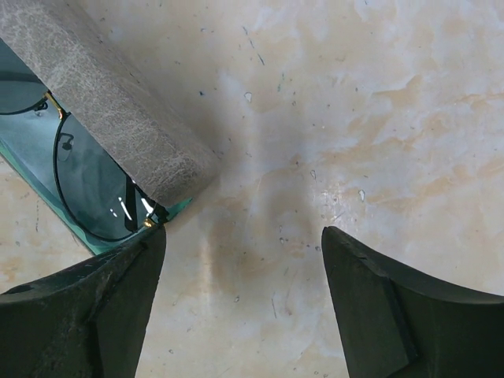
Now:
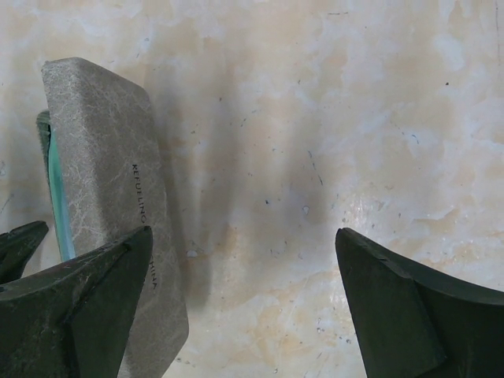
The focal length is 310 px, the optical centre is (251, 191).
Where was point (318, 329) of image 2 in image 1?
[281, 239]
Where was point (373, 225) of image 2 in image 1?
[329, 105]
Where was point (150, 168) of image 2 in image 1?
moved
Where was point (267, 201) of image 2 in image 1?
[201, 93]
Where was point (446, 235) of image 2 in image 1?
[412, 106]
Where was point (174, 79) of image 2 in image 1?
out of view
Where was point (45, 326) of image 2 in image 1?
on the gripper
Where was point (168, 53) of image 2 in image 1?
out of view
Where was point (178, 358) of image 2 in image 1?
hidden
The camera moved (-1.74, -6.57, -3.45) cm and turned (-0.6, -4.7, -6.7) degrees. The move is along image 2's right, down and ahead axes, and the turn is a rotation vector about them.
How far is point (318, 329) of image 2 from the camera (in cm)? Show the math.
Match in image 1: (281, 239)
Lens distortion: small
Without the rotation = (281, 239) rotated by (0.6, 4.7, 6.7) degrees = (301, 241)
Parallax in y = 241 - 329 = -88 px
Pixels from centre = 241 - 191 = 50 px
Depth = (focal length * move down - pixels from centre * move ahead) / parallax = (310 * (-6.57) - 50 * (-3.45)) / (-88) = (-2036.7 - (-172.5)) / (-88) = -1864.2 / (-88) = 21.2 cm
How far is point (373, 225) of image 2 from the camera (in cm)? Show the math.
Match in image 1: (329, 105)
Lens distortion: small
Without the rotation = (329, 105) rotated by (0.6, 4.7, 6.7) degrees = (367, 111)
Parallax in y = 111 - 225 = -114 px
Pixels from centre = 111 - 191 = -80 px
Depth = (focal length * move down - pixels from centre * move ahead) / parallax = (310 * (-6.57) - (-80) * (-3.45)) / (-114) = (-2036.7 - 276) / (-114) = -2312.7 / (-114) = 20.3 cm
